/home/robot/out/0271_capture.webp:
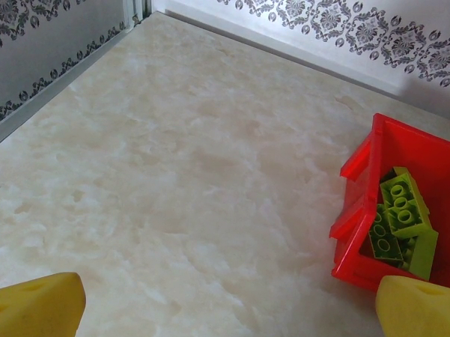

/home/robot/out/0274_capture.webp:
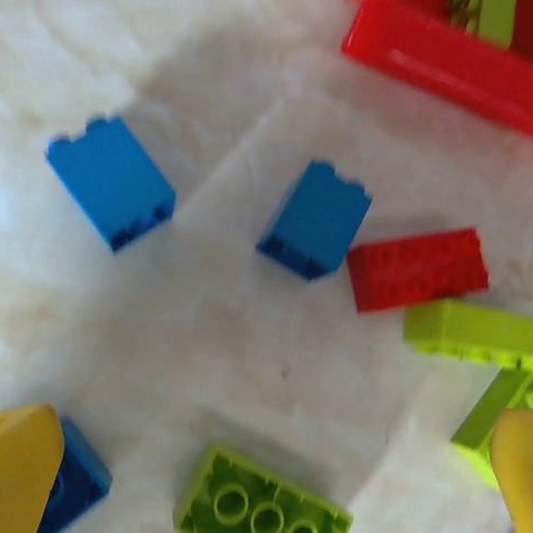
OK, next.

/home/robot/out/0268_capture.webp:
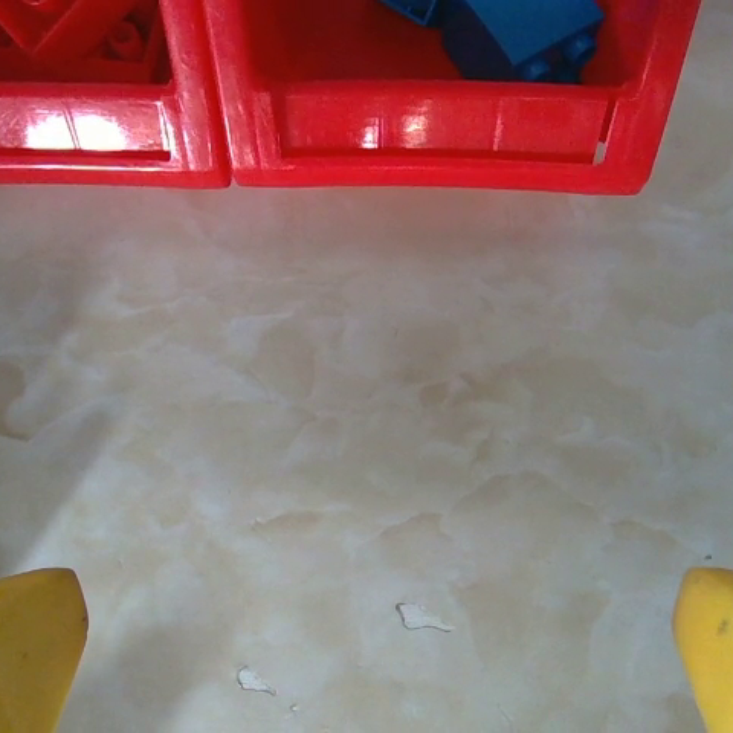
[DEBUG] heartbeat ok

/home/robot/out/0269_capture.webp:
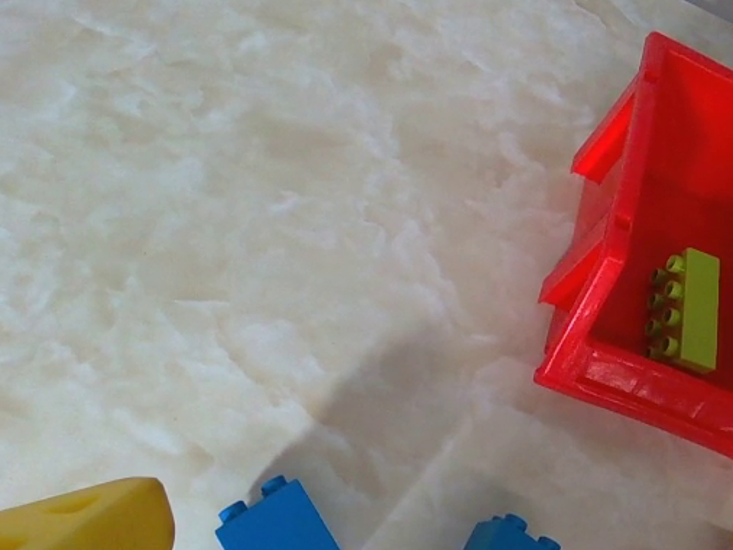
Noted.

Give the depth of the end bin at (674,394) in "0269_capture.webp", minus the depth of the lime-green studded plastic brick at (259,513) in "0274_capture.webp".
7.9 centimeters

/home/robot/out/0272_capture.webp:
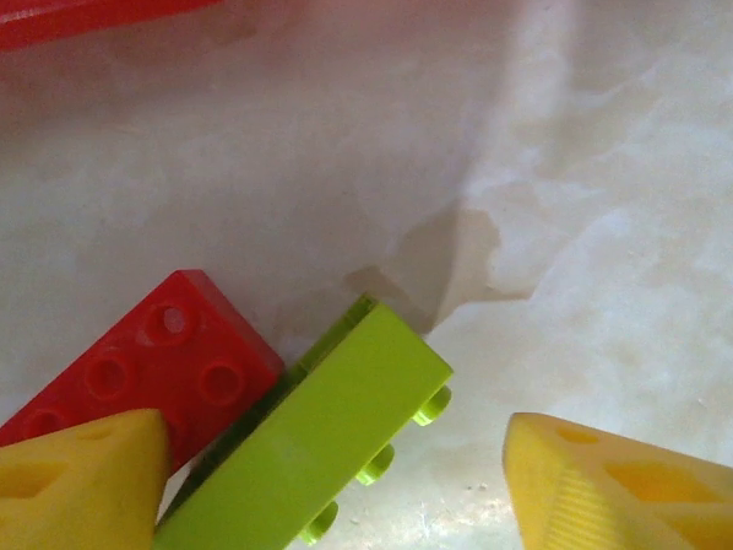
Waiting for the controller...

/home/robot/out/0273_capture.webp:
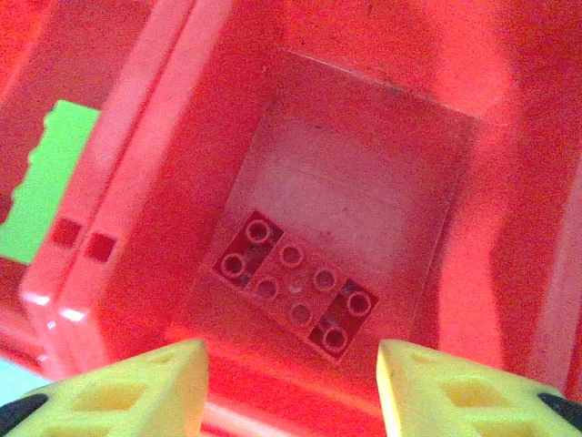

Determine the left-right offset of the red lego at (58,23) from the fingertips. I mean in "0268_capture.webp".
9.3 centimeters left

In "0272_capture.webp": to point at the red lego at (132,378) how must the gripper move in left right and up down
4.1 centimeters left / 0.9 centimeters up

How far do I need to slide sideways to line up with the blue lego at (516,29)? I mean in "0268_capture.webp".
4.1 centimeters right

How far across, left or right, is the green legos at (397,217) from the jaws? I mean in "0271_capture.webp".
17.2 centimeters right

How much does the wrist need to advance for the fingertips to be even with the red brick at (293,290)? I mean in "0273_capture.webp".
about 4.8 centimeters

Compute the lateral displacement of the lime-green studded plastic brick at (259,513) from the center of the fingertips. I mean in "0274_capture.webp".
0.6 centimeters left

